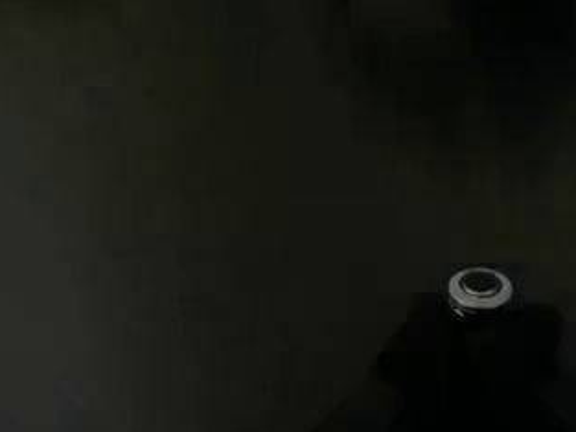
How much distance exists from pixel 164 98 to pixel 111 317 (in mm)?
86

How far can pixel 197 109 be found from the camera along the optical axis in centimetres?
23.7

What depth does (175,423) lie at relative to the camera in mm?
215

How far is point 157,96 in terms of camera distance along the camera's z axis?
0.808ft

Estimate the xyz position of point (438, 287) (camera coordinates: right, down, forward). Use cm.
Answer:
(4.8, 2.3, 18.5)

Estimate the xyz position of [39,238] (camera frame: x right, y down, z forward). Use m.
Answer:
(-0.098, 0.009, 0.256)

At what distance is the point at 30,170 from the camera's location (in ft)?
0.87

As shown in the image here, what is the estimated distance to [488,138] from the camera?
0.19 m

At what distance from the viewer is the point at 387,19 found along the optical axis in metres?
0.21

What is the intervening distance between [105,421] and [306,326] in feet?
0.28

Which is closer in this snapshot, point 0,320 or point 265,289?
point 265,289

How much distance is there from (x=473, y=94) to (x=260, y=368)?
11.7 centimetres

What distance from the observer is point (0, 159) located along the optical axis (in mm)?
274

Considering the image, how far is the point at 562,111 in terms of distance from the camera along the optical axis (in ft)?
0.59

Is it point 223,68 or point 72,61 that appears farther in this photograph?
point 72,61

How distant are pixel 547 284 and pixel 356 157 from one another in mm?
77

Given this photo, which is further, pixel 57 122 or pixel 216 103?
pixel 57 122

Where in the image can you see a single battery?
[481,285]
